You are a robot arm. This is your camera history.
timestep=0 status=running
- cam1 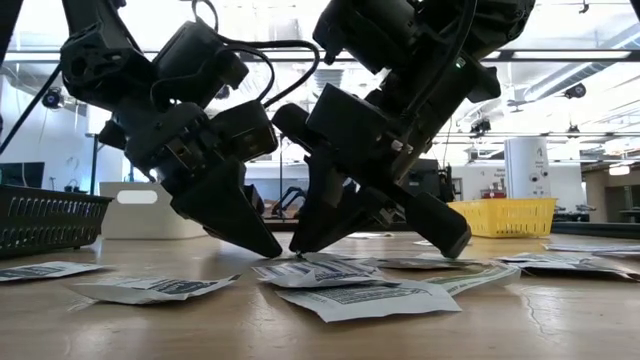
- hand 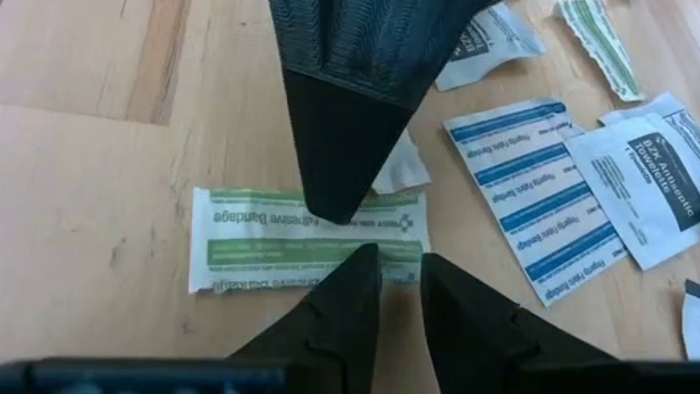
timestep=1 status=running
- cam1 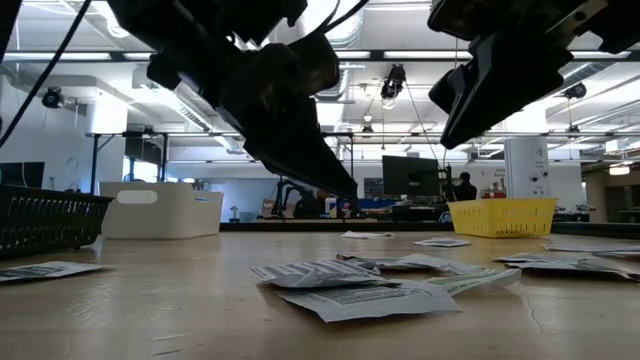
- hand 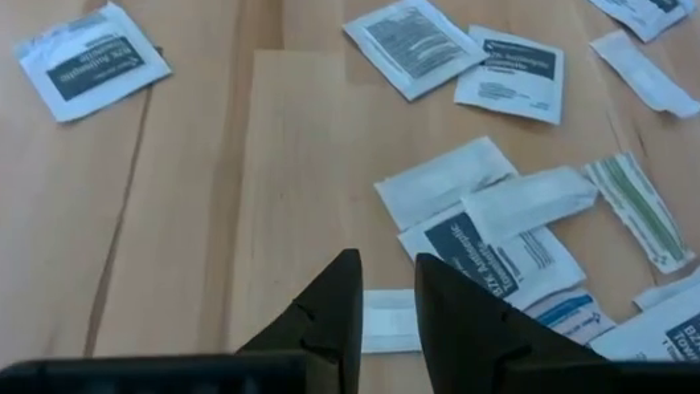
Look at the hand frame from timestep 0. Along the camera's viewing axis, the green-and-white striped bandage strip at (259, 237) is 10.3 centimeters out.
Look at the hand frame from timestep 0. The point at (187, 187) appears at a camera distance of 10.3 centimeters.
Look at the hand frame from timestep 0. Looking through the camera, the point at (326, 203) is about 10.1 centimeters away.
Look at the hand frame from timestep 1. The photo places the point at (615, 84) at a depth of 21.4 centimeters.
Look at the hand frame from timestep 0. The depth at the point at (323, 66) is 7.5 centimeters.
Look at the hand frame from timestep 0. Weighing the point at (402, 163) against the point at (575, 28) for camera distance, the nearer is the point at (402, 163).
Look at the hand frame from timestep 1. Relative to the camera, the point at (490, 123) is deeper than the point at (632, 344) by 4.4 centimeters.
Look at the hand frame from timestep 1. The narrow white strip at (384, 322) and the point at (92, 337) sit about 9.9 centimeters from each other.
